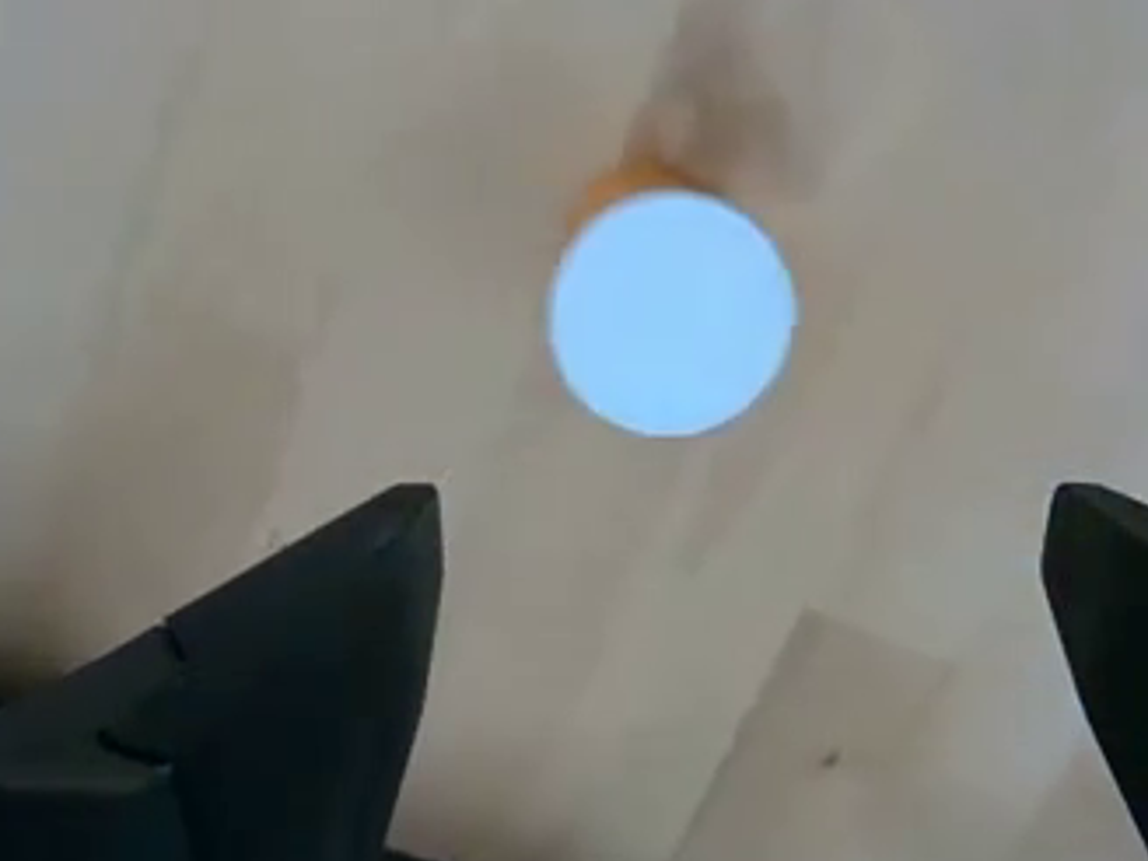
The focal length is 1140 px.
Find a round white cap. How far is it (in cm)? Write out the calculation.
Position in the image: (673, 285)
Edge pixels: (582, 400), (755, 227)
Size in the image = sqrt((755 - 582)^2 + (400 - 227)^2) = 245 px
True size ≈ 4.5 cm
Depth = focal length * true size / size in the image = 1140 * 4.5 / 245 = 20.9 cm
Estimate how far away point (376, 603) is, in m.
0.087
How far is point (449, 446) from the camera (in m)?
0.281
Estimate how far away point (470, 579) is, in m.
0.291
